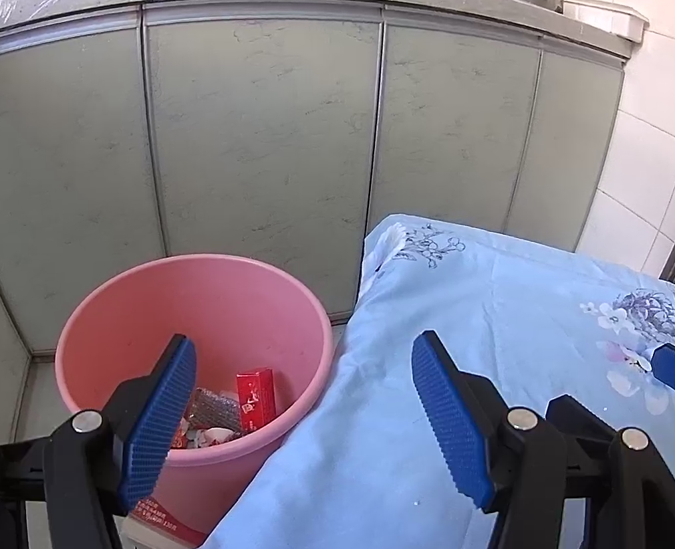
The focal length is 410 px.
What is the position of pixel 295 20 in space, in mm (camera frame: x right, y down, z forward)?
(-60, -397, 557)

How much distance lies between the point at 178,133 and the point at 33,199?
29.2 cm

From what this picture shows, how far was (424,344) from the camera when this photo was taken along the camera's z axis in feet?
0.375

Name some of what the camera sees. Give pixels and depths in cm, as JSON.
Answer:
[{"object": "red box", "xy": [256, 397], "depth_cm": 38.5}, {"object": "pink bucket", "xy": [203, 310], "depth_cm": 41.0}, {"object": "silvery wrapper", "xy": [213, 407], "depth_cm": 42.5}]

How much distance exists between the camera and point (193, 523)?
1.168 ft

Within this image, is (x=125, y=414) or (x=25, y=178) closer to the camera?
(x=125, y=414)

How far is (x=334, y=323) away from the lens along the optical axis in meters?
0.976

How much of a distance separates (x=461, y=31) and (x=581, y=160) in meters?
0.559

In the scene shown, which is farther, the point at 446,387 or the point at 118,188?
the point at 118,188

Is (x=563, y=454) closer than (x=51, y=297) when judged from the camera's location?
Yes

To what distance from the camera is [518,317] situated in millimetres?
367

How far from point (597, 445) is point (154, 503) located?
0.469 meters

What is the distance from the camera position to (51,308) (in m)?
0.701

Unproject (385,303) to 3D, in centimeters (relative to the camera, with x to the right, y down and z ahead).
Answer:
(4.3, 2.5, 36.0)

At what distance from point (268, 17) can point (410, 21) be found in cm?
25.2

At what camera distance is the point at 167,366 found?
0.098 meters

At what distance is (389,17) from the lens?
0.598 m

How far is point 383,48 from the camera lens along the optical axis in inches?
24.81
